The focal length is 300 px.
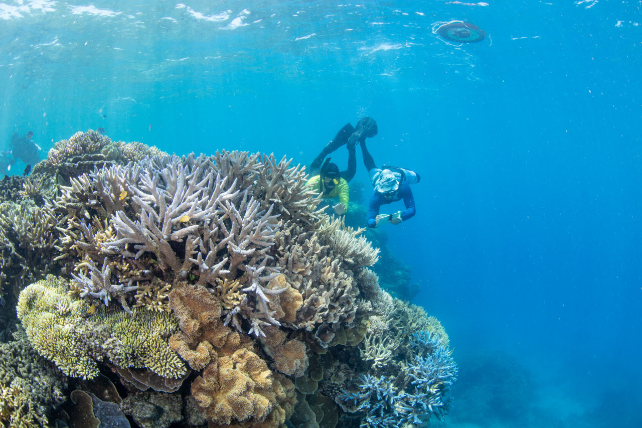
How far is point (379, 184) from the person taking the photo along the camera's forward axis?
8.35m

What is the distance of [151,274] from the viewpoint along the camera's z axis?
9.23ft

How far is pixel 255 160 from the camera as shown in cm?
477

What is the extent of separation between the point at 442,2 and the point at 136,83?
39.1 meters

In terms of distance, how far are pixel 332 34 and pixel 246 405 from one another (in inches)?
1174

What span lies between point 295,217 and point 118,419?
3022 millimetres

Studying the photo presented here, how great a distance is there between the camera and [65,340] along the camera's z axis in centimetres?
246

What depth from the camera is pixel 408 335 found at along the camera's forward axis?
5.96 m

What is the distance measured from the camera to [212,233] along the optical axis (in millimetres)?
2930

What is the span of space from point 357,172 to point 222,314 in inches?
2988

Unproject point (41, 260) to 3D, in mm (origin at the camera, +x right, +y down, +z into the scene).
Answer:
(-3339, 552, 3572)

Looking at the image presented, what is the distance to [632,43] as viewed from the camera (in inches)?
917

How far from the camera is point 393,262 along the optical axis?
19734 mm

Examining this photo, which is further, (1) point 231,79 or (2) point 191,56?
(1) point 231,79

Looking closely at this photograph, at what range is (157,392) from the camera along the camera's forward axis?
268 centimetres

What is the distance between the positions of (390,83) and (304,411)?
46666 millimetres

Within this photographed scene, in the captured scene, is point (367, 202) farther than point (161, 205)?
Yes

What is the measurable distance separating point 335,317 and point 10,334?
349cm

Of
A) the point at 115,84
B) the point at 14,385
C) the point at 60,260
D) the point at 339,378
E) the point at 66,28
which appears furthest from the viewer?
the point at 115,84

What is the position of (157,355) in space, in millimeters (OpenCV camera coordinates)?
(-1372, 1193, 2510)

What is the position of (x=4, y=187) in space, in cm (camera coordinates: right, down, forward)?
(-621, -51, 586)

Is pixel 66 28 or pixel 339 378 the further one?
pixel 66 28

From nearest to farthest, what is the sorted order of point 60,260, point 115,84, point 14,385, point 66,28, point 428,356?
point 14,385
point 60,260
point 428,356
point 66,28
point 115,84
